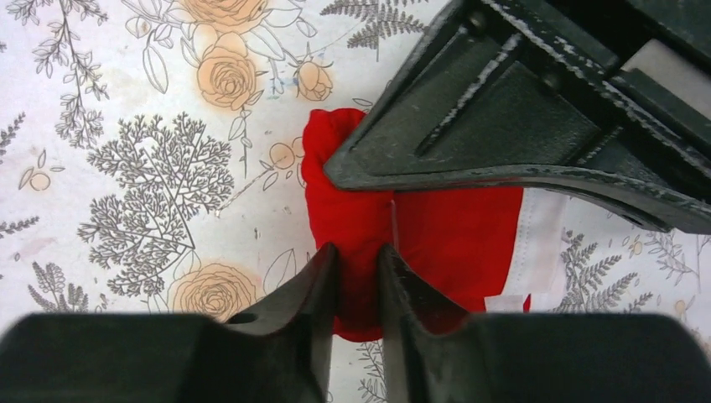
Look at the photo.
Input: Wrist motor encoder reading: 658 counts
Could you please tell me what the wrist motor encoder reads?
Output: 658 counts
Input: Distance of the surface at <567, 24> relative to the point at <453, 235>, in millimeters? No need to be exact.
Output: 98 millimetres
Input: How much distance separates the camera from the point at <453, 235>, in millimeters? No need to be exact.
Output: 172 millimetres
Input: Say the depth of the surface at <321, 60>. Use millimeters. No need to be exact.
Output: 175 millimetres
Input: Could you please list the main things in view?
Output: A red and white item, dark gripper parts, a scuffed dark mechanical part and a floral-patterned surface
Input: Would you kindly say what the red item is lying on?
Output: The red item is on a white surface with a floral and leaf pattern.
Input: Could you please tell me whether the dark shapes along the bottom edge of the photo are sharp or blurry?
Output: Blurry
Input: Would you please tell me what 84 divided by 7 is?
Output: 84 divided by 7 is 12.
